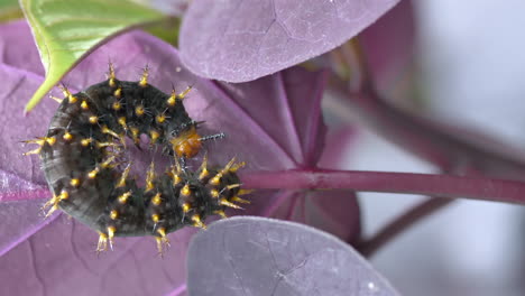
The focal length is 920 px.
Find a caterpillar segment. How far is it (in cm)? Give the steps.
Position in the image: (111, 178)
Endpoints: (51, 127), (241, 207)
Size in the image = sqrt((241 - 51)**2 + (207 - 127)**2) = 206 px
Real size ~ 2.2 cm
Distance = focal length * real size / size in the image = 920 * 2.2 / 206 = 9.8 cm
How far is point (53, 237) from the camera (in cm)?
9.5
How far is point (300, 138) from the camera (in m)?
0.100
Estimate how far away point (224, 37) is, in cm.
9.0
